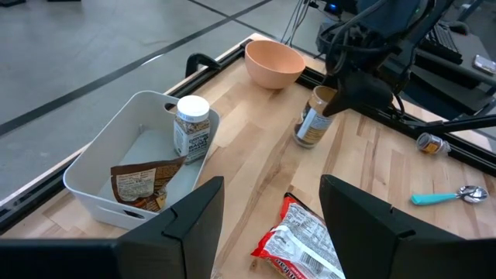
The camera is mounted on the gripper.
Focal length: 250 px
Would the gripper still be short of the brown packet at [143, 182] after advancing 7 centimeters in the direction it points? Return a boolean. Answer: True
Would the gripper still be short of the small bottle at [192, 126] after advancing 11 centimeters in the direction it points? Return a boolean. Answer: True
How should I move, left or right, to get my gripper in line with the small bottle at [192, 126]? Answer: Left.
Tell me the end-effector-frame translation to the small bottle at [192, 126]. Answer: Left: 9 centimeters, down: 5 centimeters, forward: 25 centimeters.
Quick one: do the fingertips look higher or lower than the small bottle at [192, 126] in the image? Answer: Lower.
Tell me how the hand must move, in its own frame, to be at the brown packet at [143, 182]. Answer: Left: 13 centimeters, down: 8 centimeters, forward: 15 centimeters.
